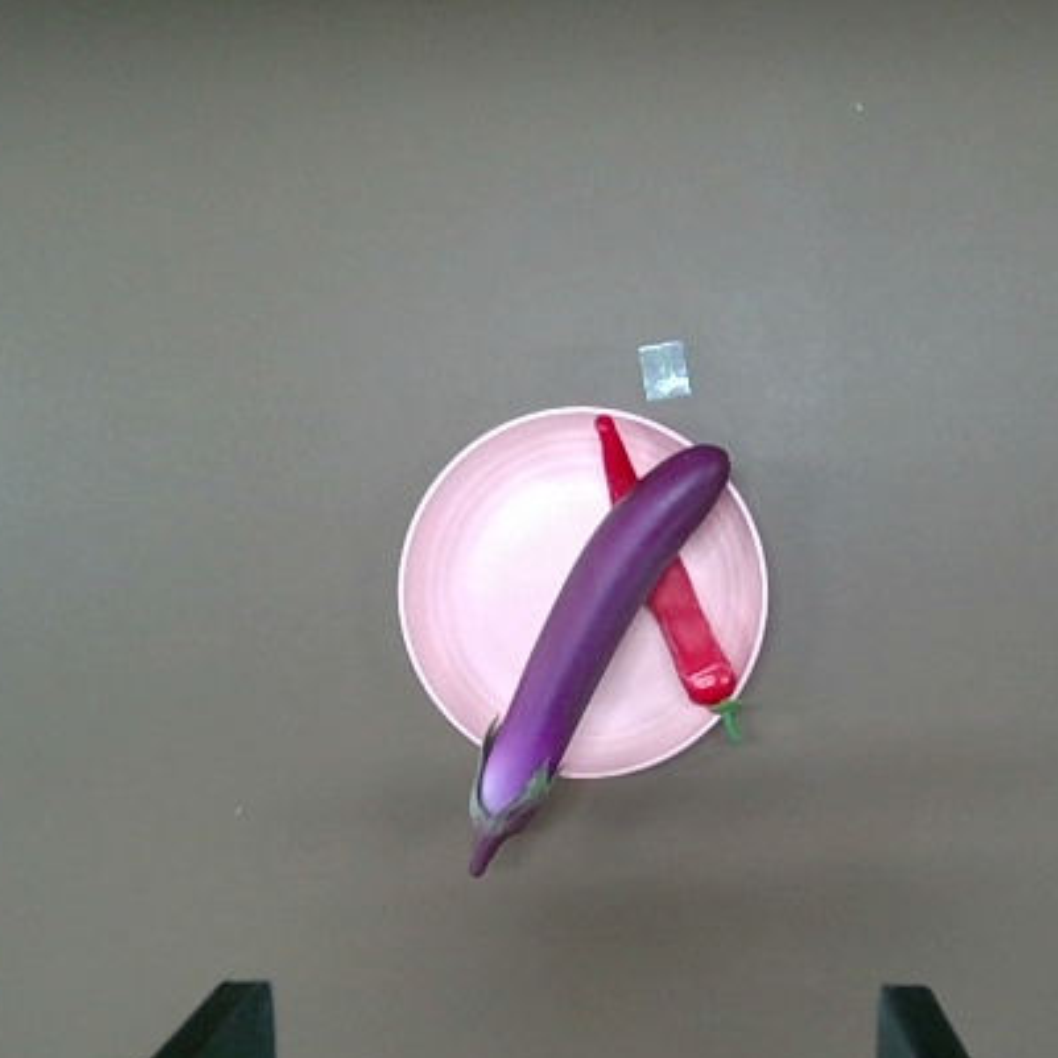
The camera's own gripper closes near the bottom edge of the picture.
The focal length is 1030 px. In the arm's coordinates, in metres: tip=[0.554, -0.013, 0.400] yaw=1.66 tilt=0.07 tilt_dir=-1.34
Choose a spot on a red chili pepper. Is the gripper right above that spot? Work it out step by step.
Red chili pepper: pixel (697, 655)
Where the gripper would land: (674, 670)
Error right in the picture ≈ 0.012 m
Error up in the picture ≈ 0.008 m
Picture right, in the arm's axes = (cos(yaw), sin(yaw)) = (cos(1.66), sin(1.66)) = (-0.089, 0.996)
Picture up, in the arm's axes = (-sin(yaw), cos(yaw)) = (-0.996, -0.089)
Move = error right · picture right + error up · picture up = 0.012 · (-0.089, 0.996) + 0.008 · (-0.996, -0.089) = (-0.009, 0.011) m
Goal = tip + move = (0.554, -0.013) + (-0.009, 0.011) = (0.545, -0.002) m
Distance to move = √((-0.009)² + 0.011²) = 0.014 m
Lined up (within 0.02 m)? 0.014 < 0.02, so yes
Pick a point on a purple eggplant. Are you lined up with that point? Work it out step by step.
Purple eggplant: pixel (650, 523)
Where the gripper would land: (674, 670)
Error right in the picture ≈ -0.010 m
Error up in the picture ≈ 0.076 m
Picture right, in the arm's axes = (cos(yaw), sin(yaw)) = (cos(1.66), sin(1.66)) = (-0.089, 0.996)
Picture up, in the arm's axes = (-sin(yaw), cos(yaw)) = (-0.996, -0.089)
Move = error right · picture right + error up · picture up = -0.010 · (-0.089, 0.996) + 0.076 · (-0.996, -0.089) = (-0.075, -0.017) m
Goal = tip + move = (0.554, -0.013) + (-0.075, -0.017) = (0.479, -0.030) m
Distance to move = √((-0.075)² + (-0.017)²) = 0.077 m
Lined up (within 0.02 m)? 0.077 ≥ 0.02, so no
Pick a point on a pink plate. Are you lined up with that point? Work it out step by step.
Pink plate: pixel (497, 531)
Where the gripper would land: (674, 670)
Error right in the picture ≈ -0.098 m
Error up in the picture ≈ 0.073 m
Picture right, in the arm's axes = (cos(yaw), sin(yaw)) = (cos(1.66), sin(1.66)) = (-0.089, 0.996)
Picture up, in the arm's axes = (-sin(yaw), cos(yaw)) = (-0.996, -0.089)
Move = error right · picture right + error up · picture up = -0.098 · (-0.089, 0.996) + 0.073 · (-0.996, -0.089) = (-0.064, -0.104) m
Goal = tip + move = (0.554, -0.013) + (-0.064, -0.104) = (0.490, -0.117) m
Distance to move = √((-0.064)² + (-0.104)²) = 0.122 m
Lined up (within 0.02 m)? 0.122 ≥ 0.02, so no
